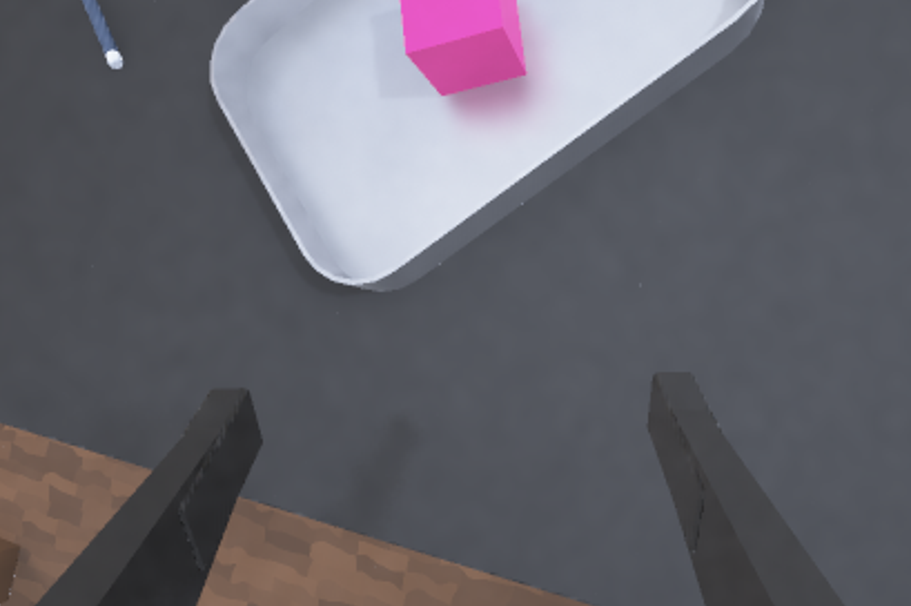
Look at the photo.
Q: tcp to the tray @ (591, 10) along the approach axis, how far
Roughly is fine.
A: Only counting the approach direction, the tray @ (591, 10) is forward of the fingertip plane by 11 in.
Q: gripper to the tray @ (591, 10): go left or go right?
A: With the gripper as reference, the tray @ (591, 10) sits to the right.
Q: How far does the arm still need to advance before the fingertips are even with the cube @ (462, 16)? Roughly is fine.
A: Only counting the approach direction, the cube @ (462, 16) is forward of the fingertip plane by 9 in.
Q: How big is the sideways gap from the hand to the spot at pixel (885, 295), and which way? Roughly is fine.
A: The sideways correction needed to align the end effector with the spot at pixel (885, 295) is 8 in to the right.
Q: Is the spot at pixel (377, 170) found on the right side of the jaws from the camera's view?
A: No
Q: Along the line the hand is pointing, how far ahead of the fingertips does the spot at pixel (377, 170) lie? Roughly is fine.
A: The approach depth from the fingertips to the spot at pixel (377, 170) is about 10 in.
